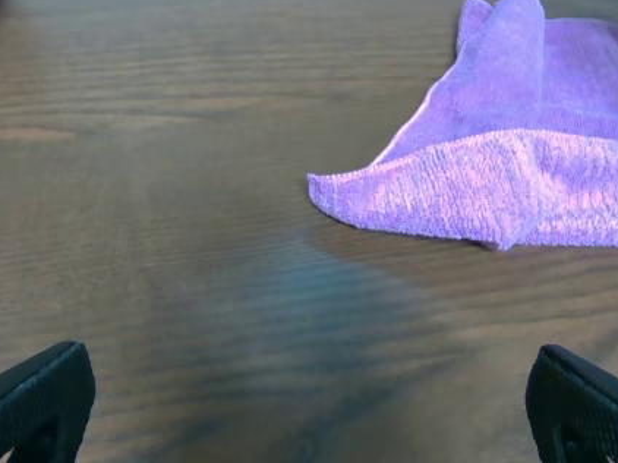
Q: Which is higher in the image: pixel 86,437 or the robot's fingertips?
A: the robot's fingertips
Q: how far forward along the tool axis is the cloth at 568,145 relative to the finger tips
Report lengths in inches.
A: 6.5
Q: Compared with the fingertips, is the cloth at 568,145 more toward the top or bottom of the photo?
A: top
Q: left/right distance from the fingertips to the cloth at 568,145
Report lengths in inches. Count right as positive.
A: 5.4
